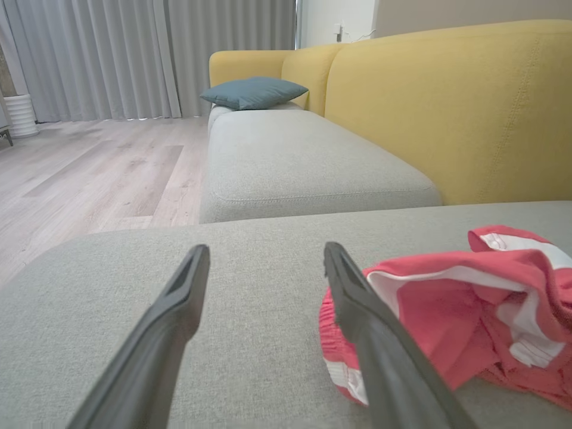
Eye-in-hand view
1. What's the depth of the point at [299, 27] in this frame? In meters, please.
3.113 m
2. How much extra distance from the camera does the point at [80, 37] have compared with the point at [40, 411]? In meters, please.
2.720 m
3. What distance separates the point at [545, 210] from the camera? In meters, please.
0.501 m
4. At what distance from the camera does the point at [276, 186] appear? In meters, please.
0.640 m
5. I need to know: is the point at [323, 365] over 0.34 m from the camera?
no
6. Tell me the distance between the camera and the point at [49, 317]. In meters, please.
0.263 m
